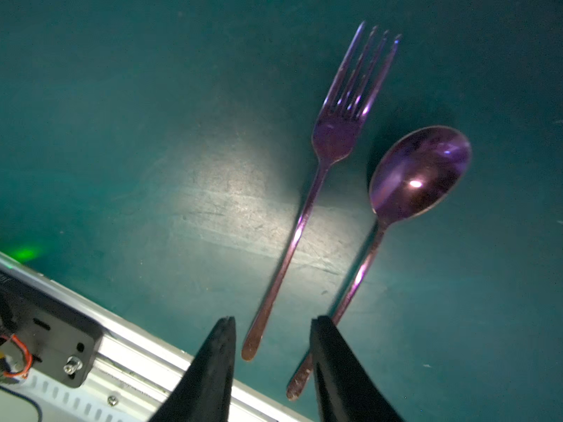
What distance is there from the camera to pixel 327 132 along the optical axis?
0.439ft

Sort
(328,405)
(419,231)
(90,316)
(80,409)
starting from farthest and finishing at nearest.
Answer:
(80,409) > (90,316) > (419,231) > (328,405)

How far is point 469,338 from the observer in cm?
17.1

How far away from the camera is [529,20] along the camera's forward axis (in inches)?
4.65

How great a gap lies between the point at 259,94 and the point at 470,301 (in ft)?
0.589

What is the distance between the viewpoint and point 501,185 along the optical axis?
141mm

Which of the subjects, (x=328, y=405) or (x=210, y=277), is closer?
(x=328, y=405)

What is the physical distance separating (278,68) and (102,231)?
0.507ft

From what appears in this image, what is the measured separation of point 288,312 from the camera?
172mm

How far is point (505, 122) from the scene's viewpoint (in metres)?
0.131

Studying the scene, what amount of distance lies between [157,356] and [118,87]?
19.0cm

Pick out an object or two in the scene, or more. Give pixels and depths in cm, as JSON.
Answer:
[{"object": "green mat", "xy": [114, 109], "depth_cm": 13.5}, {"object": "purple fork", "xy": [307, 204], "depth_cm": 14.6}]

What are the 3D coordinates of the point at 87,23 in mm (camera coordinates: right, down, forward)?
(-108, -97, 122)

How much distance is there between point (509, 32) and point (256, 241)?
16.4 cm

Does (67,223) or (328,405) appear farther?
(67,223)

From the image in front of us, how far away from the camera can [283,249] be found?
0.157 metres

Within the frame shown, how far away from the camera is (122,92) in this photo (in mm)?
132

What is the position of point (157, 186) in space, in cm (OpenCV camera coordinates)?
(-8.1, -1.5, 14.8)
